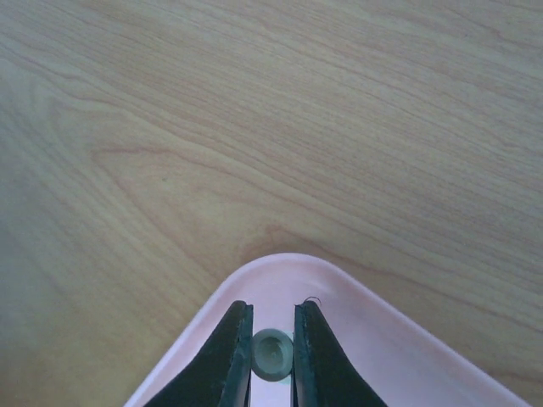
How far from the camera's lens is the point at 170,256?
0.156 metres

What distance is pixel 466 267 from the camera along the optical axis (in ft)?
0.440

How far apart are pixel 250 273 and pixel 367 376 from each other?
0.193 ft

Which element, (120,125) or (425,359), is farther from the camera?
(120,125)

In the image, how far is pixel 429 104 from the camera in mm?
164

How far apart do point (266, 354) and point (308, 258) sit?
0.051 metres

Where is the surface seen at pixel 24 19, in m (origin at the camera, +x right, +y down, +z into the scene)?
(-0.183, -0.135, 0.243)

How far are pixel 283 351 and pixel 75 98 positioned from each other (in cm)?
20.0

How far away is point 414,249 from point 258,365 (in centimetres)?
8.6

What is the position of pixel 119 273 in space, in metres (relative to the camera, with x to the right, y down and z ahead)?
(-0.073, 0.034, 0.157)

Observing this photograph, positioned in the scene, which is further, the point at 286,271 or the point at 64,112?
the point at 64,112

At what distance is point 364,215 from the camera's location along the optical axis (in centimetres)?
14.9

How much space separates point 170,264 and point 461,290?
0.125m

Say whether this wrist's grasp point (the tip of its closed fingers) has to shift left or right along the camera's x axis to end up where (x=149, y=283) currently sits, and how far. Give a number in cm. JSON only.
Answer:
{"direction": "left", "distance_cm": 5.7}

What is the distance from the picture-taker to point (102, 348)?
5.73 inches

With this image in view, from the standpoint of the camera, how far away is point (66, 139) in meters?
0.194

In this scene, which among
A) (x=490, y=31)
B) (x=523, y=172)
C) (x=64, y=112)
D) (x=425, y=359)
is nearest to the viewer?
(x=425, y=359)

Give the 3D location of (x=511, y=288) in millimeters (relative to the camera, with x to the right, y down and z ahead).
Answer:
(94, 34, 129)

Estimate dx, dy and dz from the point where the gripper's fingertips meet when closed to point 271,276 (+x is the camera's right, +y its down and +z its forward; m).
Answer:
(-0.001, -0.003, 0.041)

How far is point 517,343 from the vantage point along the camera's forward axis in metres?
0.122

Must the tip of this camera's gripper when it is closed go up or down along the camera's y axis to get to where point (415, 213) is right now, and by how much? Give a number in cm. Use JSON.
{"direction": "up", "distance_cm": 2.9}

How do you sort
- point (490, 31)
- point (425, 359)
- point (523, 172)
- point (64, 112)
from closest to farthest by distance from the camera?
1. point (425, 359)
2. point (523, 172)
3. point (490, 31)
4. point (64, 112)

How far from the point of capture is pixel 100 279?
158mm

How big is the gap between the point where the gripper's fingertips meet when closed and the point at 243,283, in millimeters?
43

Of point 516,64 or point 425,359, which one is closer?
point 425,359

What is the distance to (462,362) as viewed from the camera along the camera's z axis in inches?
4.70

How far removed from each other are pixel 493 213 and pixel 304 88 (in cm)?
10.9
